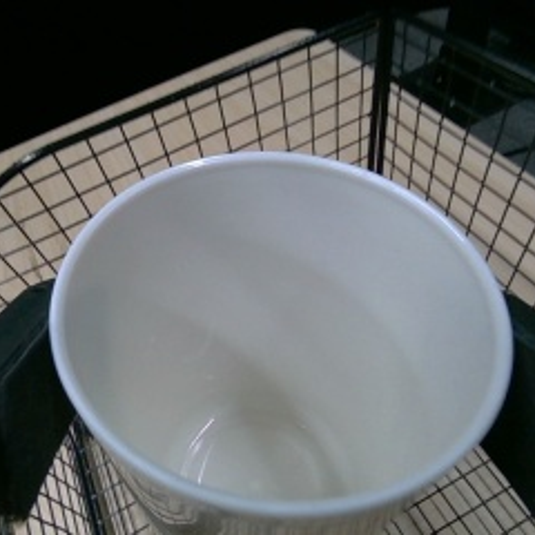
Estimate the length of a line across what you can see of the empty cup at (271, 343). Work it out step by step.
Actual span ~ 6.2 cm
Endpoints: (52, 343), (511, 343)
Span in the image = 511 - 52 = 459 px
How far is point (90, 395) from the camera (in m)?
0.07
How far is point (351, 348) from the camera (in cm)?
10.5
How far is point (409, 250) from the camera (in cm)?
8.3
